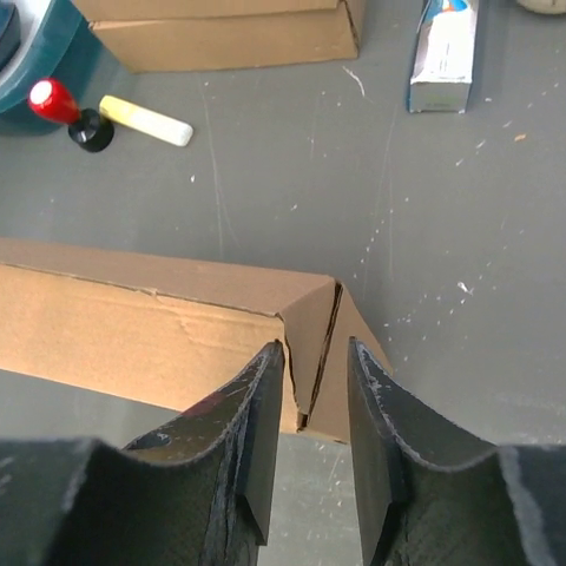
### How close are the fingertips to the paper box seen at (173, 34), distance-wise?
~16.3 in

